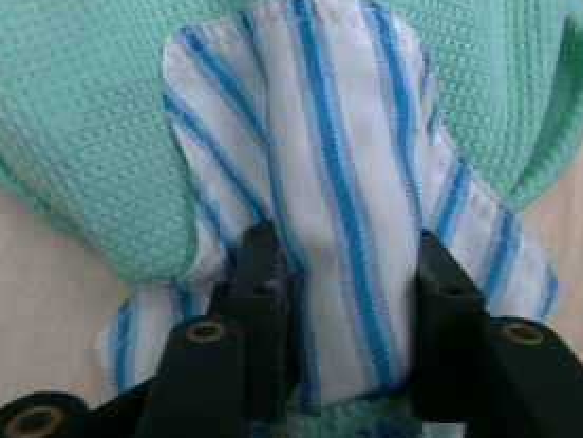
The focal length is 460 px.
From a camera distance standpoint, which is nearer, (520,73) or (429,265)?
(429,265)

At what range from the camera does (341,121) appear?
81 mm

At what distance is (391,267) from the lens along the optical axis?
0.263ft

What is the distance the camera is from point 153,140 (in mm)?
91

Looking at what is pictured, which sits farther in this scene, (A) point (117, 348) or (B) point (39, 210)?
(B) point (39, 210)

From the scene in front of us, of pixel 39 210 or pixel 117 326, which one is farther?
pixel 39 210

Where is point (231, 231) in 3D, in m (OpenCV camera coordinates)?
(-0.012, 0.003, 0.092)

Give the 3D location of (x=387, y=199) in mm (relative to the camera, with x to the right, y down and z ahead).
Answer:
(17, -3, 82)

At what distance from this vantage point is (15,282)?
106 mm

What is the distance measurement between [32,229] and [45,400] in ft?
0.206

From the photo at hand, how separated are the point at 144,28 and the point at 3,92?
0.097ft

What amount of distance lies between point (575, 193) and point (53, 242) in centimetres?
14.3

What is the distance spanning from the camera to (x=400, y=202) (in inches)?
3.27

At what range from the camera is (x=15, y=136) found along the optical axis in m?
0.084

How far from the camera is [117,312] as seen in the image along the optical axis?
0.096 metres

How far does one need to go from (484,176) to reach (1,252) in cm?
11.3

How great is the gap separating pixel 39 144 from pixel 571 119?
11.9cm

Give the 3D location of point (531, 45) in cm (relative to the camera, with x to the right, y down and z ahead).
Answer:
(5.4, -3.9, 10.4)

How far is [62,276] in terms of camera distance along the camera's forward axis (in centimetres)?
10.8

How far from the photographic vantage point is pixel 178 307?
8.9 cm

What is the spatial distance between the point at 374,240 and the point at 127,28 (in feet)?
0.214
